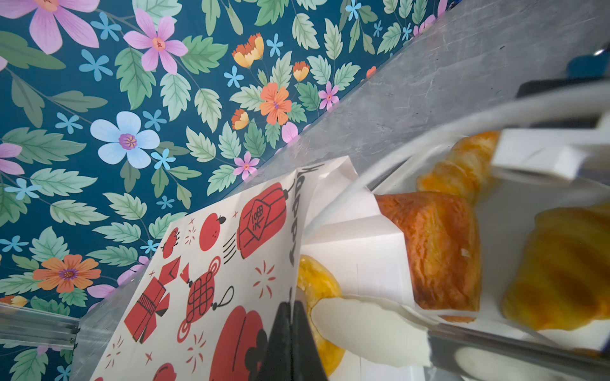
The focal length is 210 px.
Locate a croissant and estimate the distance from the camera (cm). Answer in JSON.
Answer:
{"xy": [462, 165], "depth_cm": 23.5}

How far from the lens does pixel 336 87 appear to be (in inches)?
19.51

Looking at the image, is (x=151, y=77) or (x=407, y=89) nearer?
(x=151, y=77)

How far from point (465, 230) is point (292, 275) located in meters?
0.18

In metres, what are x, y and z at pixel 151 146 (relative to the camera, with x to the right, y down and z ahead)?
(-0.242, -0.076, 0.366)

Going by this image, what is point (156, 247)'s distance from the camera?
1.489ft

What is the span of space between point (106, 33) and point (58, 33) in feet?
0.16

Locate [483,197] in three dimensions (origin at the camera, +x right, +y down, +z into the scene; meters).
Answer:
(0.209, 0.004, 0.232)

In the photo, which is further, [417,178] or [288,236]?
[417,178]

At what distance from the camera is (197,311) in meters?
0.14

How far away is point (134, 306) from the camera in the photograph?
0.22m

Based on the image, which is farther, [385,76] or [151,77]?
[385,76]

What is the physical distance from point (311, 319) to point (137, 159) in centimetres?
37.1

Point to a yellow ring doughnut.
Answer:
[315,280]

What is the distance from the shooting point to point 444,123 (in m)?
0.34

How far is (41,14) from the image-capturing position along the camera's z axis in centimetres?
24.7

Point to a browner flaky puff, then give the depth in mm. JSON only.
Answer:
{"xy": [438, 251], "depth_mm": 202}

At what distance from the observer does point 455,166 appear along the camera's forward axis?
9.35 inches

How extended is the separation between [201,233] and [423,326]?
190 millimetres

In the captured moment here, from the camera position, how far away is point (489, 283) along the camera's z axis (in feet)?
0.68
